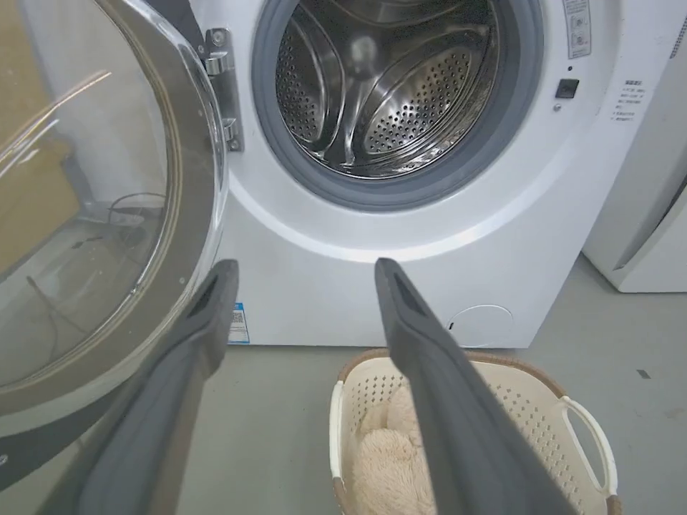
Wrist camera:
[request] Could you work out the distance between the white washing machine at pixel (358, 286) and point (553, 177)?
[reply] 0.315 metres
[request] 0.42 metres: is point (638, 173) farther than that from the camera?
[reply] yes
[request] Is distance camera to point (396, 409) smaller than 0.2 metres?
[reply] no
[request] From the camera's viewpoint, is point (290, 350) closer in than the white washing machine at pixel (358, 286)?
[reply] no
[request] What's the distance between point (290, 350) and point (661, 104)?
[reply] 0.885 metres
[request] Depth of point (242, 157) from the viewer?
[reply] 0.463 metres
